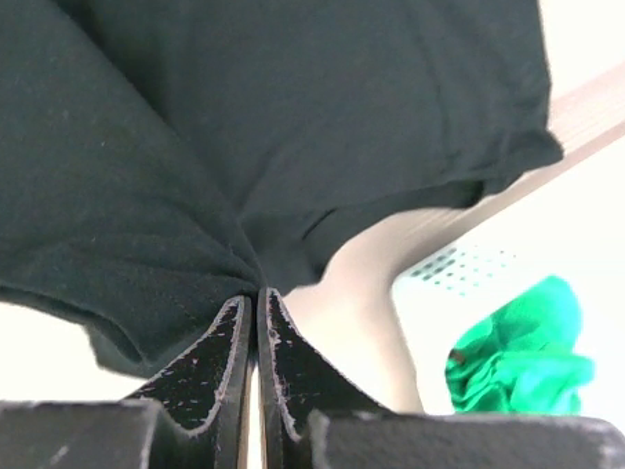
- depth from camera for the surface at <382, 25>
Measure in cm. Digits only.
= 32.3
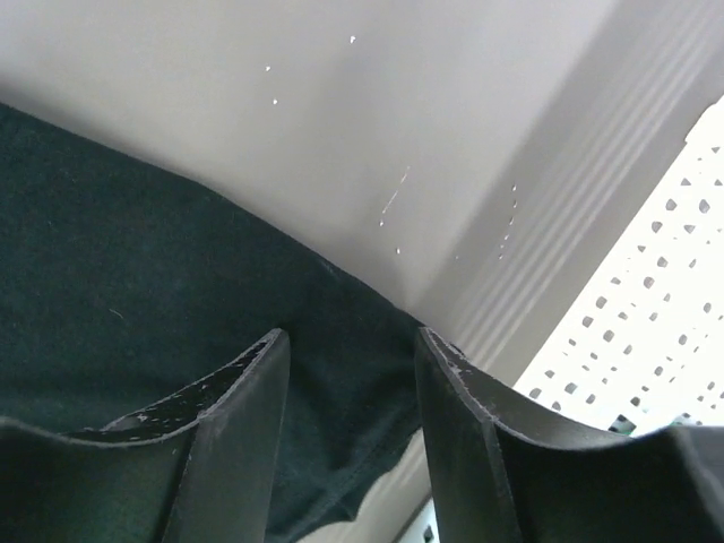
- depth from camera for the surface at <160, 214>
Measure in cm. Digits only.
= 12.1
